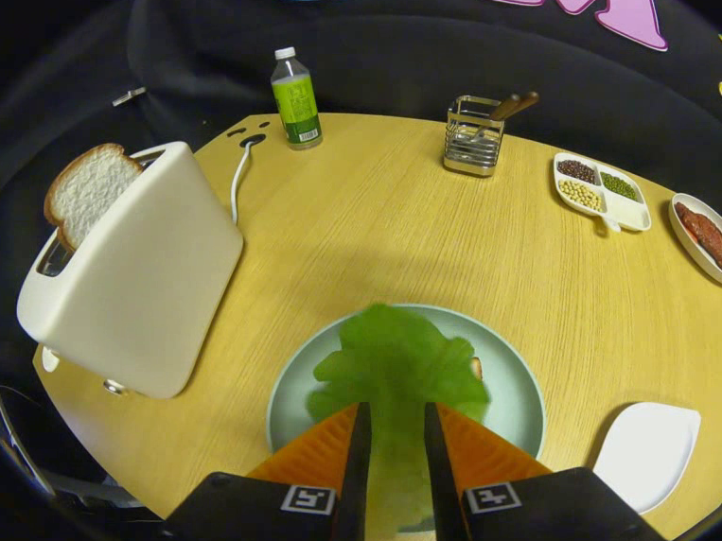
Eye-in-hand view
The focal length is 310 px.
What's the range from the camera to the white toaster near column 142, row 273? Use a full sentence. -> The estimated depth of the white toaster near column 142, row 273 from the camera is 19.3 cm.
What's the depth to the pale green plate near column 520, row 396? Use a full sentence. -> From where the picture was taken, the pale green plate near column 520, row 396 is about 19.4 cm away.
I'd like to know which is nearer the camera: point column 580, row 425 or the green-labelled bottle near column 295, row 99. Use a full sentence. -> Depth-wise, of point column 580, row 425 and the green-labelled bottle near column 295, row 99, the nearer is point column 580, row 425.
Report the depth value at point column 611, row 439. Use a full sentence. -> In camera coordinates, point column 611, row 439 has a depth of 15.6 cm.
